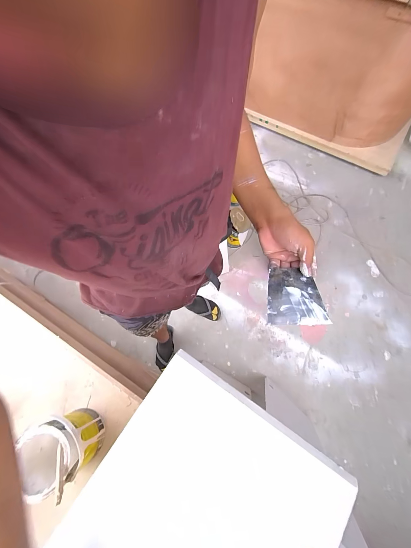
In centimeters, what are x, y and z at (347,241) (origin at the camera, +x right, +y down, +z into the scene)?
(90.7, -21.0, 146.6)

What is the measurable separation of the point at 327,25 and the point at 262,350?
1711 millimetres

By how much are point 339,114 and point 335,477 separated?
1865 mm

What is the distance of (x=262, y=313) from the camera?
52.94 inches

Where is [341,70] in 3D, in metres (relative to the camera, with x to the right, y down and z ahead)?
(0.758, -1.133, 1.284)

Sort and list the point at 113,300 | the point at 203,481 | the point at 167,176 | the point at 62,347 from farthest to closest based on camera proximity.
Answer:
the point at 62,347
the point at 113,300
the point at 203,481
the point at 167,176

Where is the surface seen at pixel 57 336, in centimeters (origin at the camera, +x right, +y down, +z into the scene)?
(-56.0, 23.6, 87.0)

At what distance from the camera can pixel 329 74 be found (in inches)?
52.59

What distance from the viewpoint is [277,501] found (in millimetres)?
324

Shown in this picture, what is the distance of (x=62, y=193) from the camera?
0.554 ft

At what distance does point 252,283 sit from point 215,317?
314 mm

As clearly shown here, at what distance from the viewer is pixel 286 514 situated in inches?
12.41

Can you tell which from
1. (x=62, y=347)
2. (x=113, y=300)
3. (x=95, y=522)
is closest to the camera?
(x=95, y=522)

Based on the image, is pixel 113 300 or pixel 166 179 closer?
pixel 166 179

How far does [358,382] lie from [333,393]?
0.138 metres

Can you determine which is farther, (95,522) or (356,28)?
(356,28)

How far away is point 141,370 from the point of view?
3.986 feet

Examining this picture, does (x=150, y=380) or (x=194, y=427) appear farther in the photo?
(x=150, y=380)

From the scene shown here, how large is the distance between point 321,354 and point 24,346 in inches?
53.64

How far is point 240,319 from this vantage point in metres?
1.352

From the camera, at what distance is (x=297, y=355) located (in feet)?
4.136

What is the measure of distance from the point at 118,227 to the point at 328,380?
1.356m

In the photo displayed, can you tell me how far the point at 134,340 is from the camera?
4.441 ft
